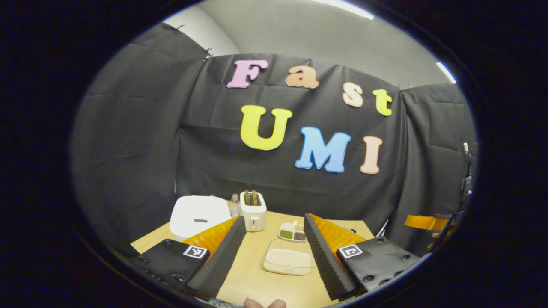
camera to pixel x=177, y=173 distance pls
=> About 94.2 cm.
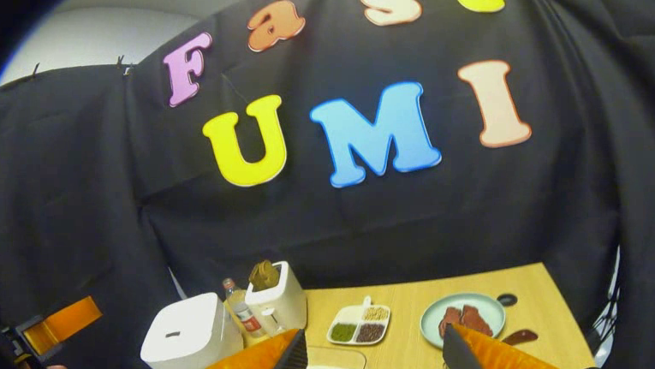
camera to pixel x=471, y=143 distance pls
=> About 70.2 cm.
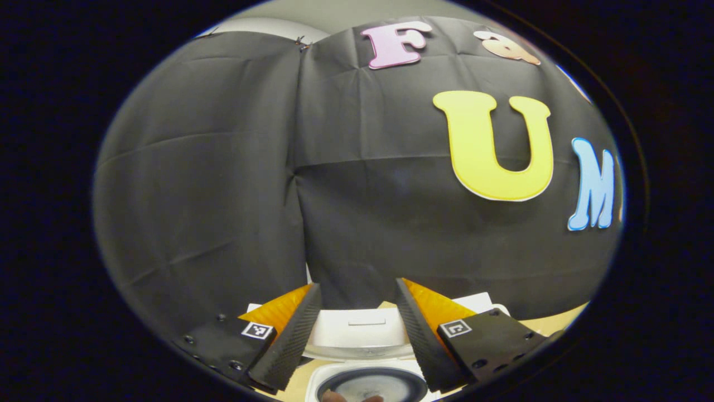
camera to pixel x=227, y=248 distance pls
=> About 44.2 cm.
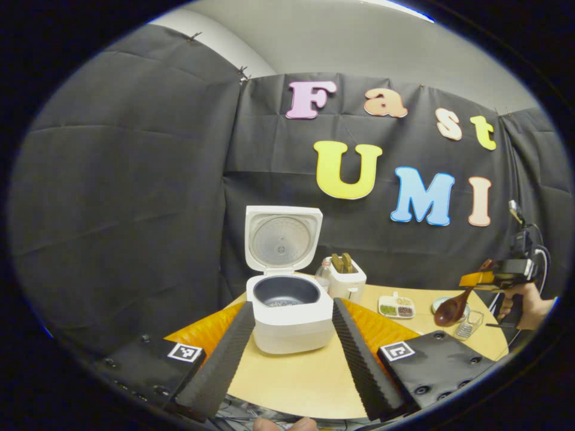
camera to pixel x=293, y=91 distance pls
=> About 97.6 cm.
